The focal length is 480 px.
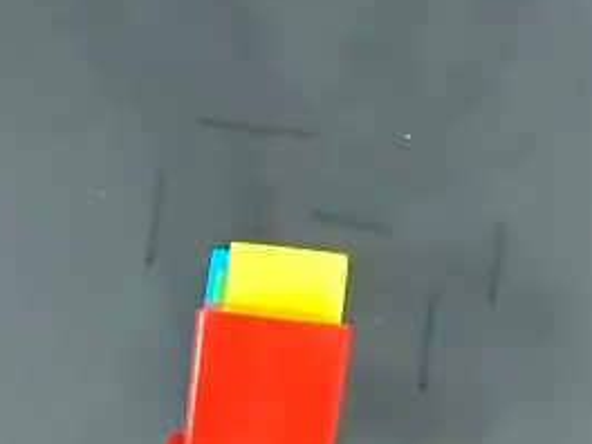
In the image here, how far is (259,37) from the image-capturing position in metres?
0.218

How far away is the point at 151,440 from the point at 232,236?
0.322 feet

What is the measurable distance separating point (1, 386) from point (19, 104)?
0.460ft

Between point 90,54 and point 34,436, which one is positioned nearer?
point 34,436

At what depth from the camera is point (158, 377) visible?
0.629 ft

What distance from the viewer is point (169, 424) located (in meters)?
0.189

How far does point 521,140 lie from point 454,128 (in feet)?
0.127

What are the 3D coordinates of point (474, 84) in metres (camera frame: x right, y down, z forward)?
(0.091, -0.074, 0.225)

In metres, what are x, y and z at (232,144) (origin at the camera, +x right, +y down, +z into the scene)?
(-0.028, -0.035, 0.209)

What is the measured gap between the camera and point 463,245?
21.2cm

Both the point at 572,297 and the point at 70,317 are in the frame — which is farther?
the point at 572,297

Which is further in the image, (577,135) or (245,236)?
(577,135)

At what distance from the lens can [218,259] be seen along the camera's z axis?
176mm

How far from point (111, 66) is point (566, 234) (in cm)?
23.9

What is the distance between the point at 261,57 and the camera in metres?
0.216

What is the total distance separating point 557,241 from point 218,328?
0.649ft

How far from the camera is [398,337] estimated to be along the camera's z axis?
0.204 m

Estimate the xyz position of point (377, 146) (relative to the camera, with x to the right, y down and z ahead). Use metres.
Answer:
(0.037, -0.035, 0.215)

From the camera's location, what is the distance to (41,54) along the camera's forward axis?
20.8 cm

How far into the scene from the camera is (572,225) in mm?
220

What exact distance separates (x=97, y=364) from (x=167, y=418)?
40 millimetres
